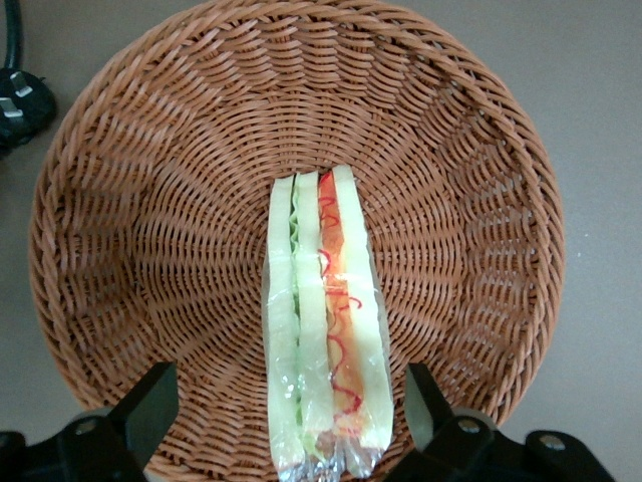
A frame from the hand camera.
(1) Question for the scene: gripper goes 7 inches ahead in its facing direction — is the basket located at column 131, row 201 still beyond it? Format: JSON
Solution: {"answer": false}
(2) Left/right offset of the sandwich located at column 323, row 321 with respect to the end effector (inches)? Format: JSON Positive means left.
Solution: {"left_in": -0.5}
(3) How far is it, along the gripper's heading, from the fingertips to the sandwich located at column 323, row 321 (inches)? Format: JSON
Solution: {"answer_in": 0.4}
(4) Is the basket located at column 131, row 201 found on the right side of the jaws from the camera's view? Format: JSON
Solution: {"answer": false}
